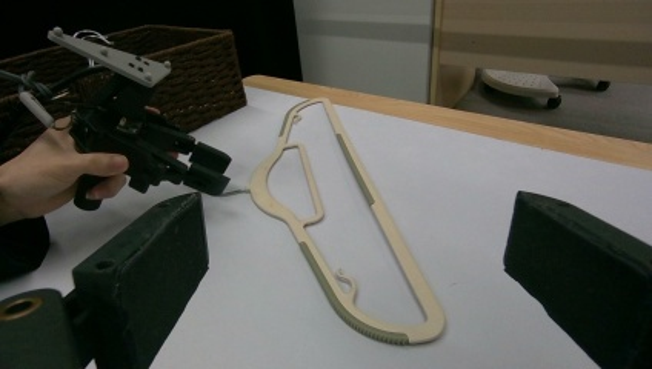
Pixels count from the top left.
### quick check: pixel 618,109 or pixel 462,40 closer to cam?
pixel 462,40

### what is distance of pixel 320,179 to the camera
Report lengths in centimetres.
37.2

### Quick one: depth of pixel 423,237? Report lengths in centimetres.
28.6

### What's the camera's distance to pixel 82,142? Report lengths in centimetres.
29.6

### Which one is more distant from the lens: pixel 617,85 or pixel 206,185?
pixel 617,85

